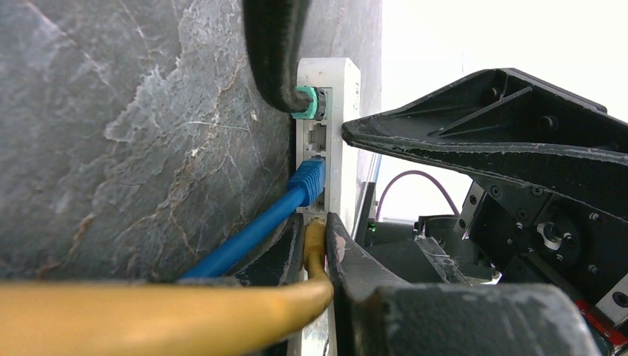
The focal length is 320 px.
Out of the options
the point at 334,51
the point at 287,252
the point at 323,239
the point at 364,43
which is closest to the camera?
the point at 287,252

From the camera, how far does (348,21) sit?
0.26m

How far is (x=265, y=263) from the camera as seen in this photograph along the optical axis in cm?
8.7

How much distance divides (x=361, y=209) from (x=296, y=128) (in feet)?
1.00

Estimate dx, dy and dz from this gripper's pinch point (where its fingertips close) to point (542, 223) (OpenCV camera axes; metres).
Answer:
(0.112, 0.003, 0.007)

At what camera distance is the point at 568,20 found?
19.16 inches

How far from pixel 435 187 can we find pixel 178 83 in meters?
0.71

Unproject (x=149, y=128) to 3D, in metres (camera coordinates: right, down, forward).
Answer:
(-0.037, -0.011, 0.070)

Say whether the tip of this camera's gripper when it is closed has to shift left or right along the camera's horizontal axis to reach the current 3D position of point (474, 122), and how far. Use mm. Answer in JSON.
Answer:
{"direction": "right", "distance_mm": 66}

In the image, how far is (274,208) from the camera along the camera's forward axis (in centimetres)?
11.2

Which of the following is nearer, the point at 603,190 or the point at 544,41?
the point at 603,190

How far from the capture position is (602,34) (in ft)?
1.60

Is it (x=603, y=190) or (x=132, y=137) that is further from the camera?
(x=603, y=190)

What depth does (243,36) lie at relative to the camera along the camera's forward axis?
0.343 ft

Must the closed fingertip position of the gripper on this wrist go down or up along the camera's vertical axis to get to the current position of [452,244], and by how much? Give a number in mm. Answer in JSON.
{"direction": "down", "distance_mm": 56}

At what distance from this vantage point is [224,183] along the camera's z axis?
0.331 ft

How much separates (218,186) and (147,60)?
4.1cm

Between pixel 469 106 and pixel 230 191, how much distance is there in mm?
117

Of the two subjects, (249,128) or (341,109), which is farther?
(341,109)

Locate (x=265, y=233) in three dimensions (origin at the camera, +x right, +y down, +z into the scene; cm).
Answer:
(-1.8, 1.8, 10.6)

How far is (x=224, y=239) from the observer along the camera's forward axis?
0.10 m

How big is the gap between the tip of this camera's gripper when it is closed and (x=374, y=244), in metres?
0.27

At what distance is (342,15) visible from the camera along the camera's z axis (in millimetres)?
238

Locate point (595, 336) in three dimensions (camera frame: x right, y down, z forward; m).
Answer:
(0.113, 0.064, 0.130)

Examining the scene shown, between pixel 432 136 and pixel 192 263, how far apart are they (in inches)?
3.93

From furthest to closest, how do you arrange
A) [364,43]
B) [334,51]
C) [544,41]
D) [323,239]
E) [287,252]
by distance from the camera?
[544,41] → [364,43] → [334,51] → [323,239] → [287,252]

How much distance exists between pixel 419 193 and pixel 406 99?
0.771 ft
